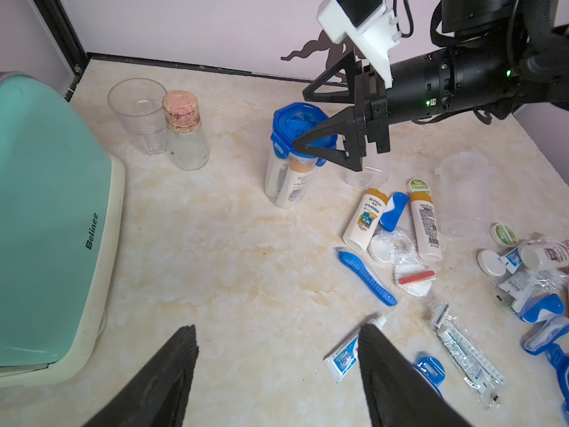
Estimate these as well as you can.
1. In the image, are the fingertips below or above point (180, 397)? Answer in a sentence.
In the image, the fingertips are above point (180, 397).
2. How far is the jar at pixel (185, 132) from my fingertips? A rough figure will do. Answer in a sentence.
The fingertips are 325 mm from the jar at pixel (185, 132).
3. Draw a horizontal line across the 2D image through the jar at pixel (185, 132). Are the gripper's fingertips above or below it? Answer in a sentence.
In the 2D image, the gripper's fingertips are below the jar at pixel (185, 132).
